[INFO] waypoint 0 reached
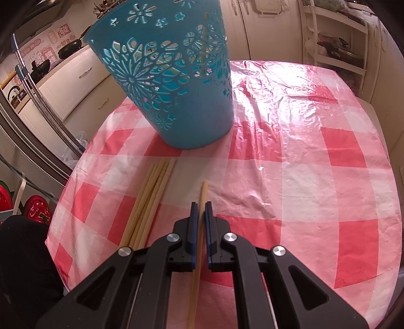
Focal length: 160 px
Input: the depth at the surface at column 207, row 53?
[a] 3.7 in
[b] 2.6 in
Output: [a]
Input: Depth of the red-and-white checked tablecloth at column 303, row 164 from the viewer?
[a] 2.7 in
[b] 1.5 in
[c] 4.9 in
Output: [c]
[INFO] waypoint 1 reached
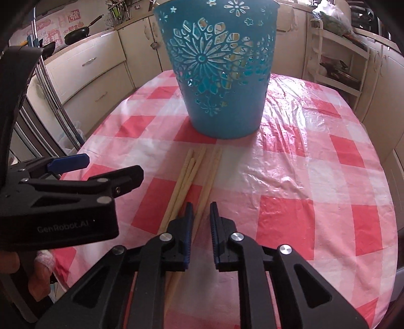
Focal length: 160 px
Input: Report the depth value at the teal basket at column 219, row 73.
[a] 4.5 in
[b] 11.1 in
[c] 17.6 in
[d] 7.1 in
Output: [a]
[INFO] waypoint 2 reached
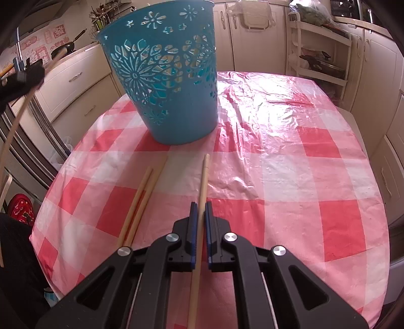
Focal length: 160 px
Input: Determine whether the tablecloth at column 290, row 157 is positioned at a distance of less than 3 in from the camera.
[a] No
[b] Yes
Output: [a]
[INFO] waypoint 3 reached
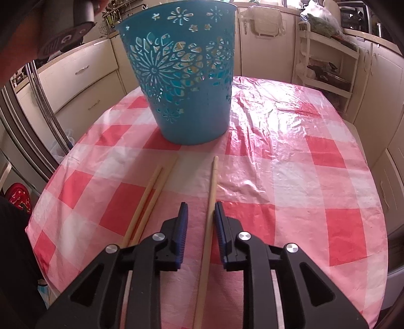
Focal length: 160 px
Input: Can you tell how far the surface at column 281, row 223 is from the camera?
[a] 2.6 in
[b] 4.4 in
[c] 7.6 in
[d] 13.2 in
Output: [b]
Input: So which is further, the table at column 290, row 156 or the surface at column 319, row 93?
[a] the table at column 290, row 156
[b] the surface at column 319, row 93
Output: [b]
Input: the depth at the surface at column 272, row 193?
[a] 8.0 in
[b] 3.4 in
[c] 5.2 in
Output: [c]
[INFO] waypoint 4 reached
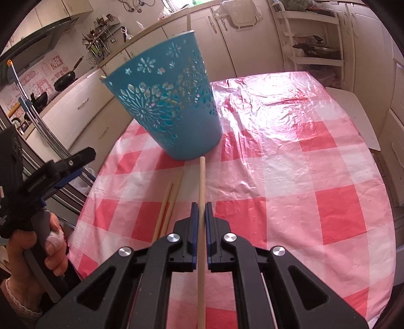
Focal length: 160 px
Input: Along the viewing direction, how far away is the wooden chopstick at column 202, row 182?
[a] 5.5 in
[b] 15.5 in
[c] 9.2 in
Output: [a]
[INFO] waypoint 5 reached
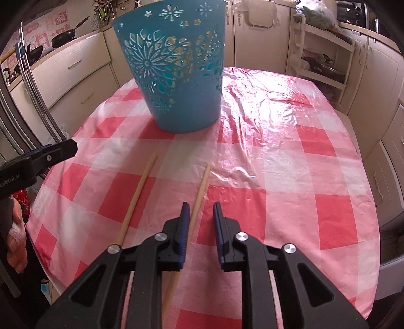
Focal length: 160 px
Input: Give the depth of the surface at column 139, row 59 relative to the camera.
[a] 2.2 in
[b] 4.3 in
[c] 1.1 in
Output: [b]
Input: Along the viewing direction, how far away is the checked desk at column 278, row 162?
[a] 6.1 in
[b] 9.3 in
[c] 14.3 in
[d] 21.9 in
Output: [a]
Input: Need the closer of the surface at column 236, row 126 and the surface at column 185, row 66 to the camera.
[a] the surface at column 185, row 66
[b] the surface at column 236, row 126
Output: [a]
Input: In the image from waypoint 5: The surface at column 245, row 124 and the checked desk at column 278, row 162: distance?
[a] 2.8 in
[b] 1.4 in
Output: [a]
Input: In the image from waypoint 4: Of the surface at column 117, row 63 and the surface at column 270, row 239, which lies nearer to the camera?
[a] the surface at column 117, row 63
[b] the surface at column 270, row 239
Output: [b]
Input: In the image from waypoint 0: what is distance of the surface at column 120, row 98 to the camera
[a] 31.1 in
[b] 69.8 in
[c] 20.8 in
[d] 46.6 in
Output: [d]
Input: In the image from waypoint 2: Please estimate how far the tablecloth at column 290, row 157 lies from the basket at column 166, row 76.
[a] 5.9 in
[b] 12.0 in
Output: [a]
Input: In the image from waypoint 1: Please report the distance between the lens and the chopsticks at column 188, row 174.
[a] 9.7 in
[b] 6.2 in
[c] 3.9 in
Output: [b]
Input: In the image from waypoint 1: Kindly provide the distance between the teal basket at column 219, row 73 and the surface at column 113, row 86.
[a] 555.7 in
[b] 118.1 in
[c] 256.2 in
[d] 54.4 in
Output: [d]
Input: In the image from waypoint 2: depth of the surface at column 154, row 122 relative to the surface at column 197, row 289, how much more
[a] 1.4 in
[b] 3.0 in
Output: [b]
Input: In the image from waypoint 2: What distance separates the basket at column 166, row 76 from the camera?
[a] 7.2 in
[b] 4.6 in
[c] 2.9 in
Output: [b]
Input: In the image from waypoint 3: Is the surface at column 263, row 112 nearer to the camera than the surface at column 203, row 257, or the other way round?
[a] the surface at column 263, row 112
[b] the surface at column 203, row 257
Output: [b]
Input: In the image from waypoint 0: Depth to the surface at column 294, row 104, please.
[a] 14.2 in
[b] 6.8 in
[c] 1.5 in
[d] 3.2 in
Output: [b]
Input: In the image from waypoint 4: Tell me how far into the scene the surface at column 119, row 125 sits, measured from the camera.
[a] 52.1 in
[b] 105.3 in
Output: [a]
